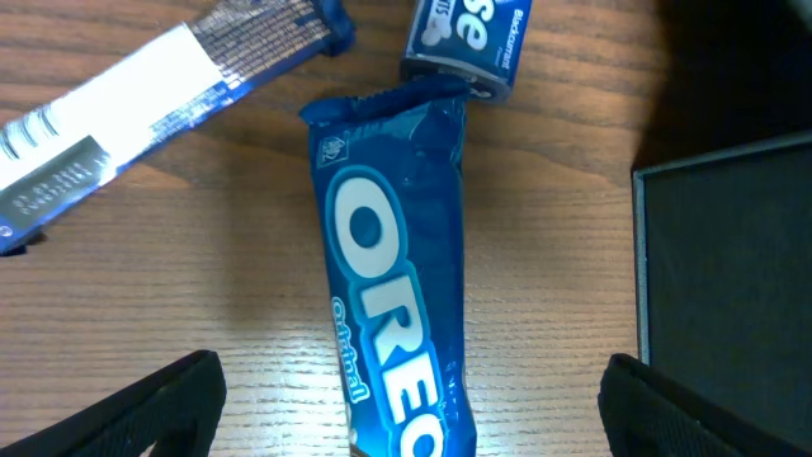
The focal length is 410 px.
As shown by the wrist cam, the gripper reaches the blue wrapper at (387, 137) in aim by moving up.
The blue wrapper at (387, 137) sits twelve centimetres from the camera.
